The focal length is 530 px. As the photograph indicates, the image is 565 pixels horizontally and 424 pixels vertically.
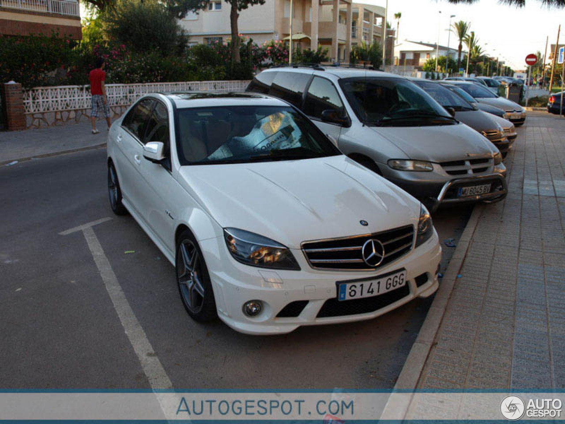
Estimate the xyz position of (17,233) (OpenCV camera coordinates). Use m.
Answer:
(-3.07, 0.25, 6.09)

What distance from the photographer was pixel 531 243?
5.84 metres

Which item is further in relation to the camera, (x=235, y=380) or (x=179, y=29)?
(x=179, y=29)

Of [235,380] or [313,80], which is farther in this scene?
[313,80]

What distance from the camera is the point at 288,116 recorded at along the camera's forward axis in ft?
17.5

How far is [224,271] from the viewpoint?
3.48 m

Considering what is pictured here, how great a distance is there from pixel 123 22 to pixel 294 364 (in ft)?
107

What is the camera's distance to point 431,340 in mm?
3615

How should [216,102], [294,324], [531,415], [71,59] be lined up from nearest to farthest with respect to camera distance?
[531,415], [294,324], [216,102], [71,59]

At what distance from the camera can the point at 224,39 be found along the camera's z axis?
48.8 metres

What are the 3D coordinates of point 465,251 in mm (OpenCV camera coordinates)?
(1889, 404, 5438)

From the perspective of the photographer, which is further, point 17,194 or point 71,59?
point 71,59

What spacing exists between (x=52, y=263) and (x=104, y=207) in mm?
2138

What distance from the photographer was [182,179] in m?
4.24

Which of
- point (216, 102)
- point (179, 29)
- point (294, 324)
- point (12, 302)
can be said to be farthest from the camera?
point (179, 29)

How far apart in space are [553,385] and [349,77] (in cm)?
537

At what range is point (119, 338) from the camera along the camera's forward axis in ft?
12.4

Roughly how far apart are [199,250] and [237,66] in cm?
2787

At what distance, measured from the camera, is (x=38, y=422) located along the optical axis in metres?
2.93

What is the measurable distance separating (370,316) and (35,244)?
394cm

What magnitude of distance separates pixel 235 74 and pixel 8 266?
26.3 metres

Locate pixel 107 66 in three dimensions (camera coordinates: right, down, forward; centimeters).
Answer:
(-702, -587, 2112)

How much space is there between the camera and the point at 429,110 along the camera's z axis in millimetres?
7688
